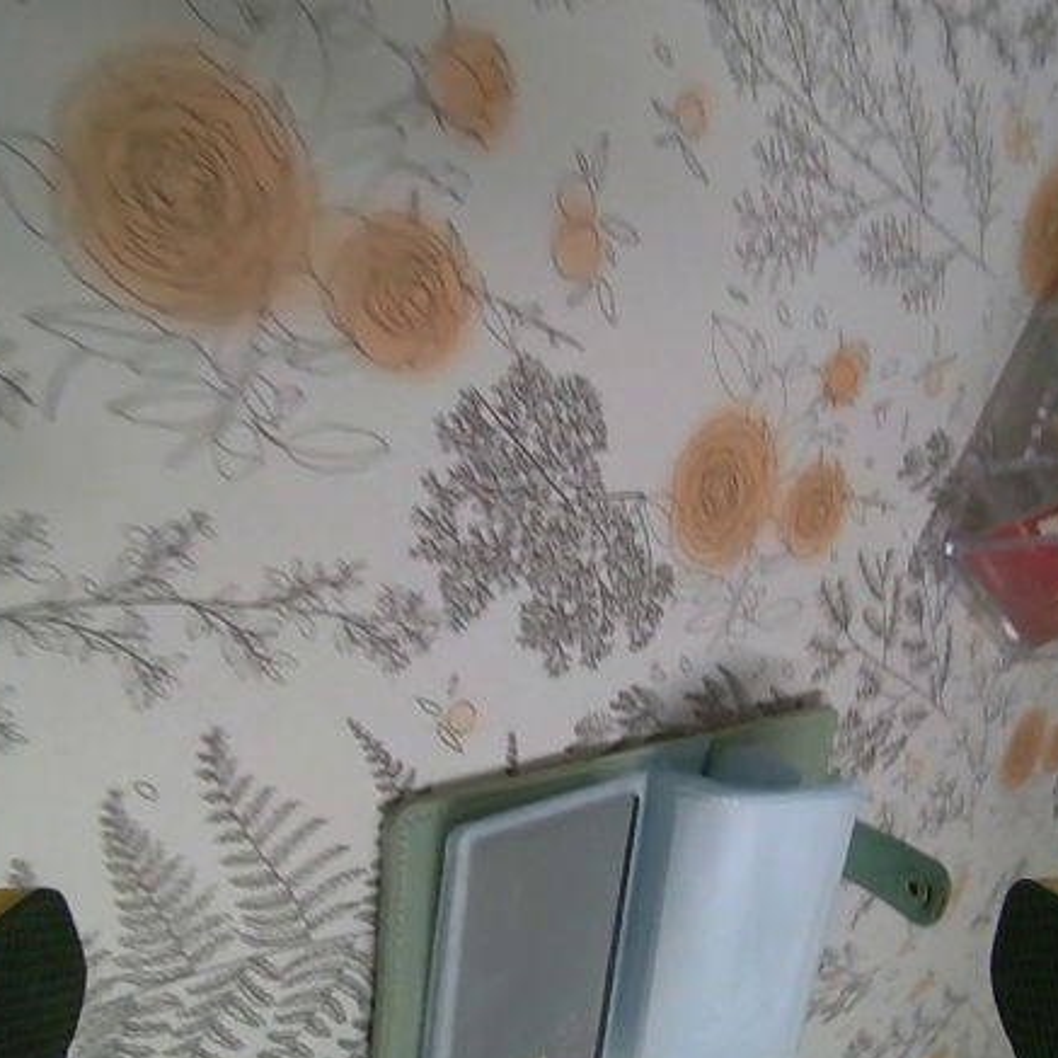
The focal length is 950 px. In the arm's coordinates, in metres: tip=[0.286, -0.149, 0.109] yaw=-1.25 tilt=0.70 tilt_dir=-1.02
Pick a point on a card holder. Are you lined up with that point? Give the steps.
Card holder: pixel (461, 957)
Where the gripper would land if it went straight down: (185, 656)
Offset right in the picture ≈ 0.049 m
Offset up in the picture ≈ -0.084 m
Picture right, in the arm's axes = (cos(yaw), sin(yaw)) = (cos(-1.25), sin(-1.25)) = (0.315, -0.949)
Picture up, in the arm's axes = (-sin(yaw), cos(yaw)) = (0.949, 0.315)
Move = offset right × picture right + offset up × picture up = 0.049 × (0.315, -0.949) + (-0.084) × (0.949, 0.315) = (-0.064, -0.073) m
Target = tip + move = (0.286, -0.149) + (-0.064, -0.073) = (0.222, -0.222) m
Length of the move = √((-0.064)² + (-0.073)²) = 0.097 m
Lined up (within 0.02 m)? 0.097 ≥ 0.02, so no
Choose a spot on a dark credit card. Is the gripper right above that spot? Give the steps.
Dark credit card: pixel (526, 964)
Where the gripper would land if it went straight down: (185, 656)
Offset right in the picture ≈ 0.068 m
Offset up in the picture ≈ -0.096 m
Picture right, in the arm's axes = (cos(yaw), sin(yaw)) = (cos(-1.25), sin(-1.25)) = (0.315, -0.949)
Picture up, in the arm's axes = (-sin(yaw), cos(yaw)) = (0.949, 0.315)
Move = offset right × picture right + offset up × picture up = 0.068 × (0.315, -0.949) + (-0.096) × (0.949, 0.315) = (-0.070, -0.095) m
Target = tip + move = (0.286, -0.149) + (-0.070, -0.095) = (0.216, -0.244) m
Length of the move = √((-0.070)² + (-0.095)²) = 0.118 m
Lined up (within 0.02 m)? 0.118 ≥ 0.02, so no
